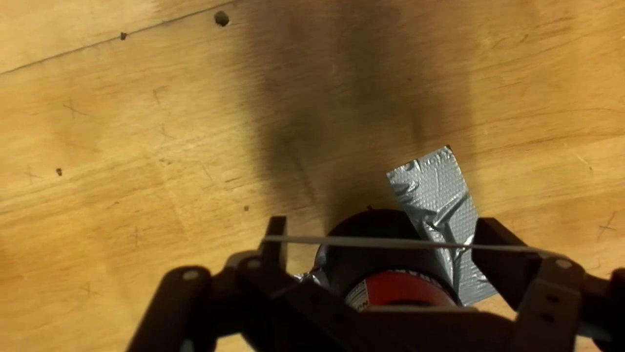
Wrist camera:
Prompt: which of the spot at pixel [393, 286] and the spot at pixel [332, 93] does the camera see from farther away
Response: spot at pixel [332, 93]

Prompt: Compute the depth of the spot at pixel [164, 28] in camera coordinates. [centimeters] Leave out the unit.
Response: 23.5

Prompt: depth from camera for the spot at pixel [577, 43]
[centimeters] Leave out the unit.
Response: 22.5

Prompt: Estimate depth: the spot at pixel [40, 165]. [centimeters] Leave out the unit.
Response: 26.4

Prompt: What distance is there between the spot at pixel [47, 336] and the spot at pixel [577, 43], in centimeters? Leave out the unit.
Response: 46.0

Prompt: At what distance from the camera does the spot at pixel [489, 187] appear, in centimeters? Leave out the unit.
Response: 25.3

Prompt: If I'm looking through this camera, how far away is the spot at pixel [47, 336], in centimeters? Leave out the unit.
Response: 30.8

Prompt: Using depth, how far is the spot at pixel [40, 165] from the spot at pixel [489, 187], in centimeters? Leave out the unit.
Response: 32.6

